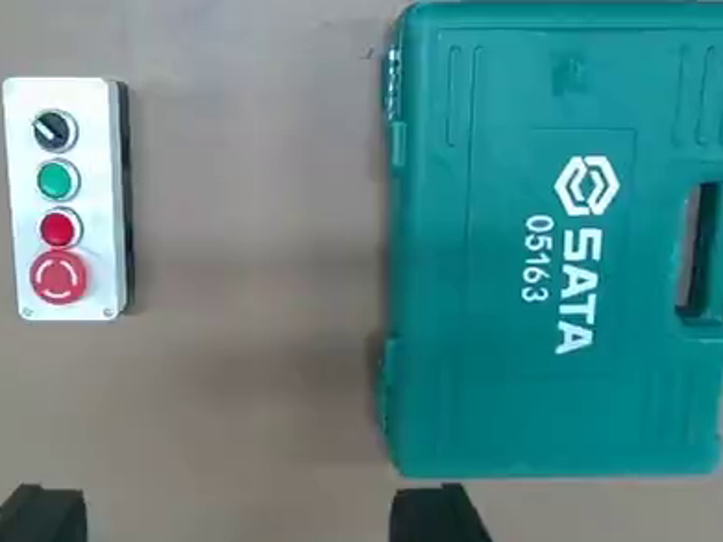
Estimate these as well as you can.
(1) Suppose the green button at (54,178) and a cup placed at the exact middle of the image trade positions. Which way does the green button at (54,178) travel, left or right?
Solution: right
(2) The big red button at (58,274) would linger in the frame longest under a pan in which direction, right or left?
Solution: left
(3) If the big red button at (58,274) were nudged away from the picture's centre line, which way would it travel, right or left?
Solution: left
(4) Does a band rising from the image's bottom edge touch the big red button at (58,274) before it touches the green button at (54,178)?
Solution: yes
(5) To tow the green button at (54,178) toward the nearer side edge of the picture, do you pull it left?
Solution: yes
